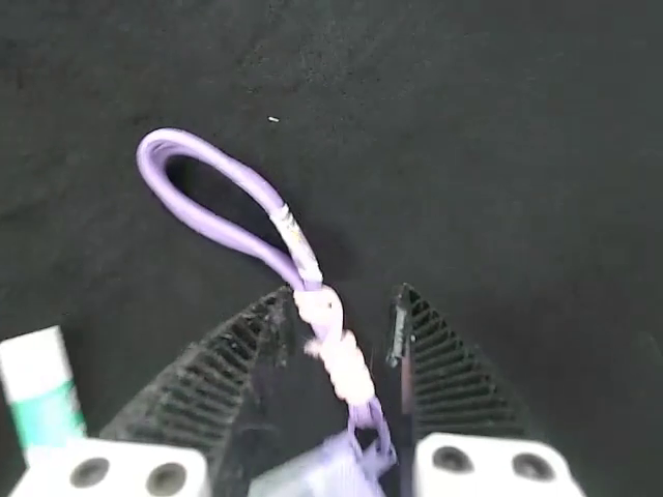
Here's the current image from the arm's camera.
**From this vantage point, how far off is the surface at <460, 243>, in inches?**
8.1

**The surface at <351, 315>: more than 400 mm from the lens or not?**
Nope.

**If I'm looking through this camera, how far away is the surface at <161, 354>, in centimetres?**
19.2

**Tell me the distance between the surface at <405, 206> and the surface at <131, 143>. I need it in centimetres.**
11.8

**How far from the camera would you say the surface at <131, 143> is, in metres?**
0.193

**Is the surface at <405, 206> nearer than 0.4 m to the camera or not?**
Yep.

